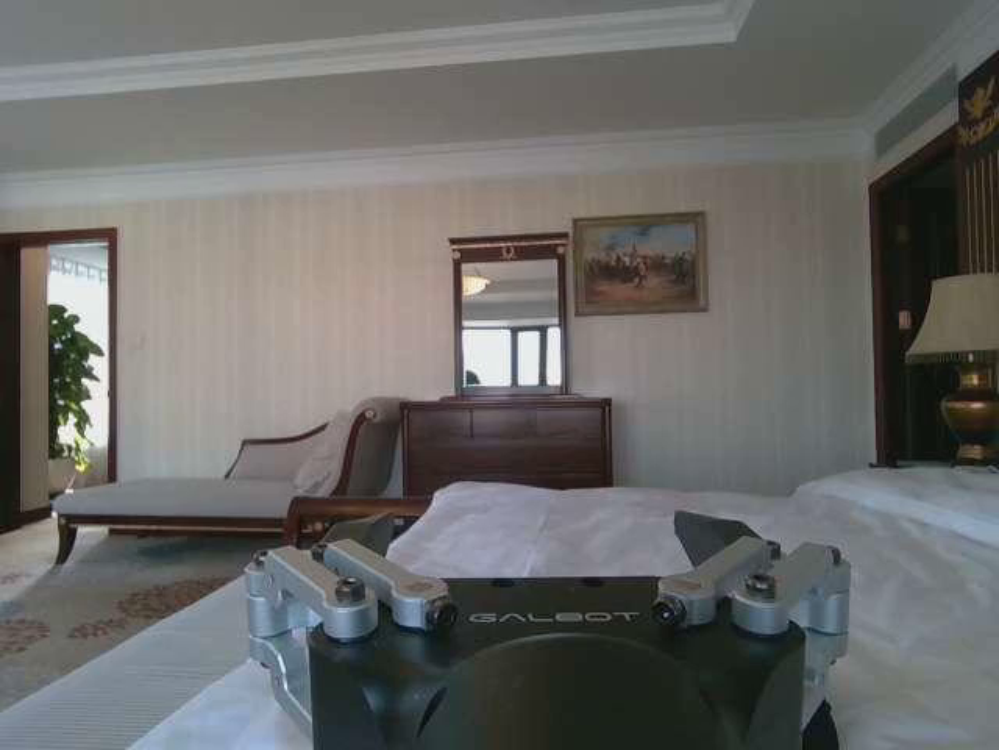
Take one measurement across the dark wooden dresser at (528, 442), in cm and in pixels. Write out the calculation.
Real size ≈ 112.9 cm
Opposite edges: (403, 448), (611, 439)
Size in the image = √((611 − 403)² + (448 − 439)²) = 208 px
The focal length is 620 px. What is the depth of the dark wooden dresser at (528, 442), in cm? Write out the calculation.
Distance from the camera = focal length × real size / size in the image = 620 × 112.9 / 208 = 336.5 cm
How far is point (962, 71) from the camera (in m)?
2.702
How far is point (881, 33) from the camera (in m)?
2.745
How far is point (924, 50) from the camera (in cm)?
288.1
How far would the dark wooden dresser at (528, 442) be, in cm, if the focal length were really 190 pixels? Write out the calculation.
Distance from the camera = focal length × real size / size in the image = 190 × 112.9 / 208 = 103.1 cm
